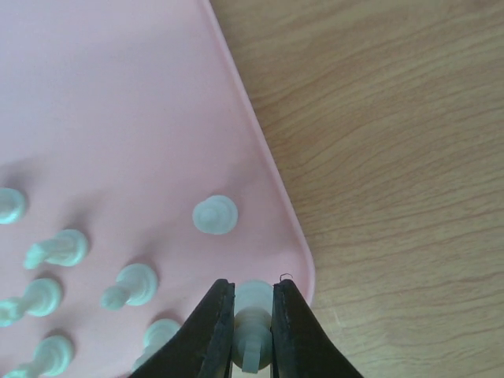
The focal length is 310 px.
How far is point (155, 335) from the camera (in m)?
0.148
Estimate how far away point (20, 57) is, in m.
0.160
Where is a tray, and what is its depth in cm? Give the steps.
Position in the image: (119, 94)
Edges: (17, 189), (284, 189)
Span in the image = 284 - 17 = 267 px
True span ~ 13.5 cm
Distance from the camera = focal length * true span / span in the image = 310 * 13.5 / 267 = 15.7 cm
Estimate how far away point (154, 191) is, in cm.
15.5
